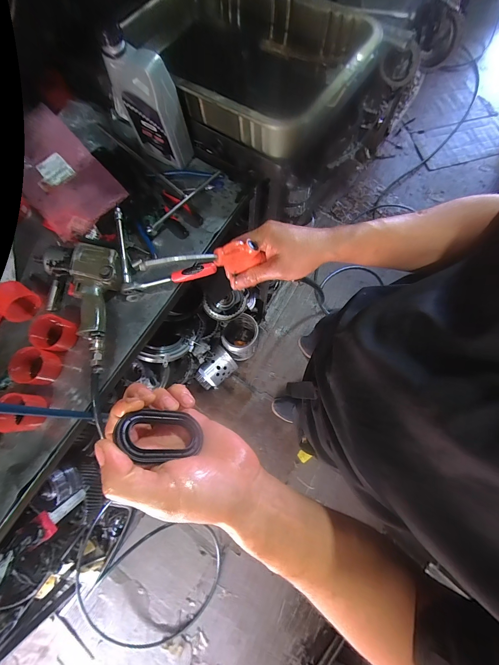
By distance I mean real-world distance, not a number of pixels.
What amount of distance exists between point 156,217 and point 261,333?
838 millimetres

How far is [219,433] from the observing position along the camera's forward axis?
0.823 feet

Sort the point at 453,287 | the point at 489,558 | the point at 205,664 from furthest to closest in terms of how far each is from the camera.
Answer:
the point at 205,664, the point at 453,287, the point at 489,558

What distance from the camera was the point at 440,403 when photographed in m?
0.204

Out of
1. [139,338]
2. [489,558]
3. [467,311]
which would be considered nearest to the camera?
[489,558]

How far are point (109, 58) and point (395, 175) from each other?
58.63 inches

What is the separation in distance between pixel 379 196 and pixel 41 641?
2.472 meters

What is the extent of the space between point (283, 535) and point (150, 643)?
53.89 inches

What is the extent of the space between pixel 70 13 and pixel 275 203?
0.745m

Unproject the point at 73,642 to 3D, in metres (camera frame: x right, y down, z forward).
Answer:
(-0.682, 1.203, 1.104)

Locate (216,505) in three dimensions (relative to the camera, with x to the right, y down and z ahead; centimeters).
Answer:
(-2.3, 11.9, 19.6)

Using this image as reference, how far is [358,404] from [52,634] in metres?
1.633

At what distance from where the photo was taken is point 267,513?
0.226 metres

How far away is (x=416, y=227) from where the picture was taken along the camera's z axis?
0.355 meters

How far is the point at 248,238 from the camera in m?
0.364

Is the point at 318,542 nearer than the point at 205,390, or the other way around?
the point at 318,542

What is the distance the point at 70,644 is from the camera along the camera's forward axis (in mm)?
1106

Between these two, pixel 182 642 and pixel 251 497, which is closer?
pixel 251 497

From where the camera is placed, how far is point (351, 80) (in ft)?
1.689

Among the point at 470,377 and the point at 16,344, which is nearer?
the point at 470,377

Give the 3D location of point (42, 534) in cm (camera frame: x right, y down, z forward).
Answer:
(-42.7, 41.7, 58.6)

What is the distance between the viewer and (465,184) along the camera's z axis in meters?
1.539

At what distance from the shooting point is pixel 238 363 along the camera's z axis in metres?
1.352
